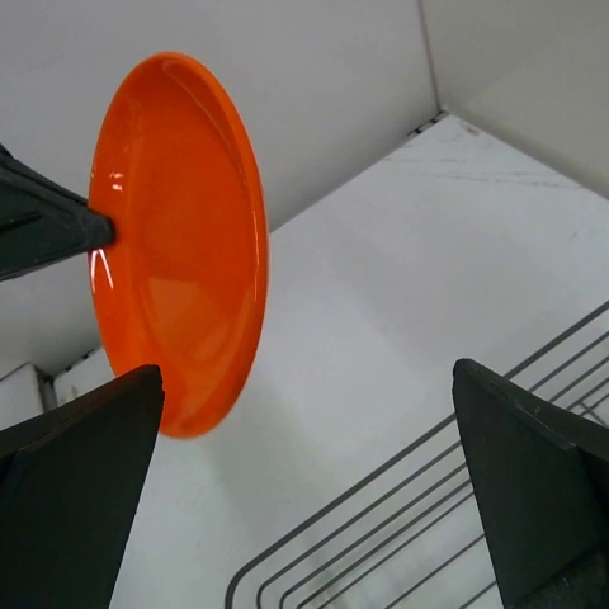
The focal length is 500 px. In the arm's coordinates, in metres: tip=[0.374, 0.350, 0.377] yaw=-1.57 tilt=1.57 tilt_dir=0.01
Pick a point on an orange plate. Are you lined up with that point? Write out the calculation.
Orange plate: at (179, 279)
Going straight down, the gripper lands at: (441, 592)
Error right in the picture ~ -0.070 m
Error up in the picture ~ 0.075 m
Picture right, in the arm's axes = (cos(yaw), sin(yaw)) = (cos(-1.57), sin(-1.57)) = (0.001, -1.000)
Picture up, in the arm's axes = (-sin(yaw), cos(yaw)) = (1.000, 0.001)
Move = error right * picture right + error up * picture up = -0.070 * (0.001, -1.000) + 0.075 * (1.000, 0.001) = (0.075, 0.070) m
Target = tip + move = (0.374, 0.350) + (0.075, 0.070) = (0.449, 0.420) m
Distance to move = sqrt(0.075**2 + 0.070**2) = 0.103 m
Lined up (within 0.02 m)? 0.103 >= 0.02, so no
